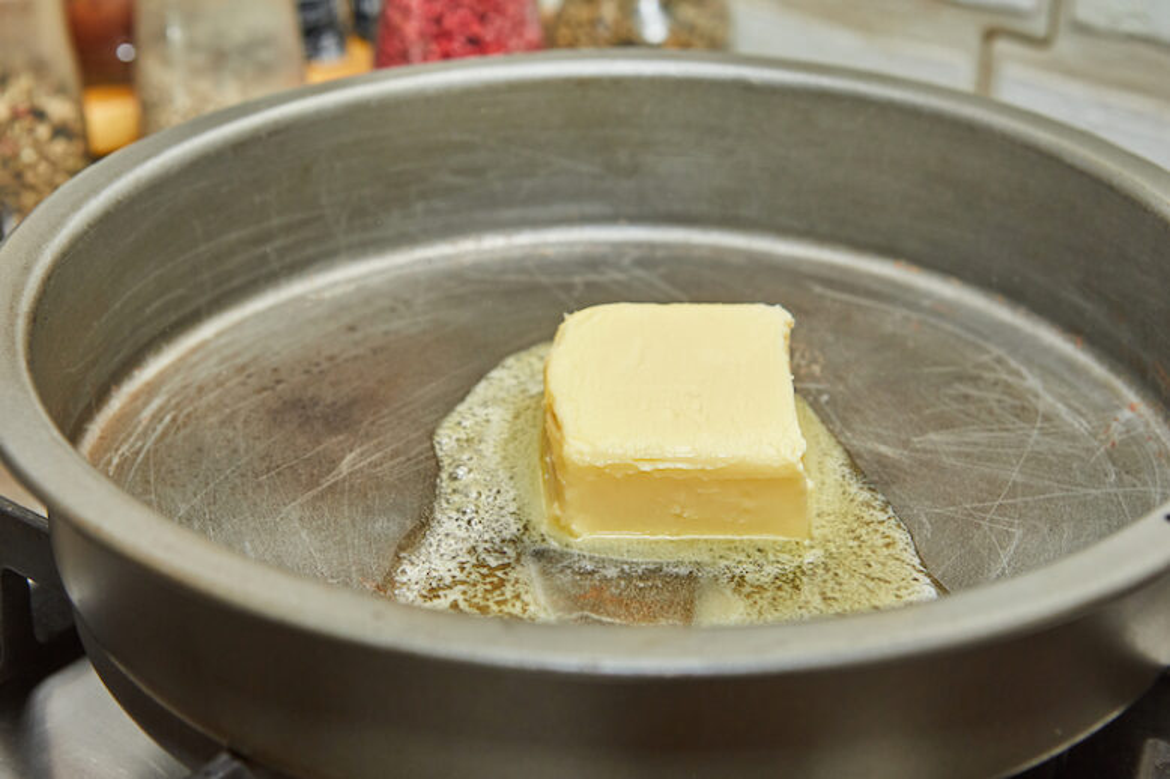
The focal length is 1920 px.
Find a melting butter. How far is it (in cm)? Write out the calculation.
Pixel: (635, 570)
Edges: (432, 512), (928, 575)
Size in pixels = √((928 − 432)² + (575 − 512)²) = 500 px
Actual size ≈ 9.9 cm
Depth = focal length × actual size / size in pixels = 1920 × 9.9 / 500 = 38.0 cm
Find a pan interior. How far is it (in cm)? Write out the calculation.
Pixel: (442, 316)
Edges: (119, 391), (1164, 421)
Size in pixels = √((1164 − 119)² + (421 − 391)²) = 1045 px
Actual size ≈ 23.7 cm
Depth = focal length × actual size / size in pixels = 1920 × 23.7 / 1045 = 43.5 cm
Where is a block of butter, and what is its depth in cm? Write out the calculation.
Pixel: (674, 424)
Edges: (545, 406), (803, 439)
Size in pixels = √((803 − 545)² + (439 − 406)²) = 260 px
Actual size ≈ 5.2 cm
Depth = focal length × actual size / size in pixels = 1920 × 5.2 / 260 = 38.4 cm
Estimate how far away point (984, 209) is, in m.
0.470
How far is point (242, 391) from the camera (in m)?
0.436
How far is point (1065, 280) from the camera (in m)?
0.458
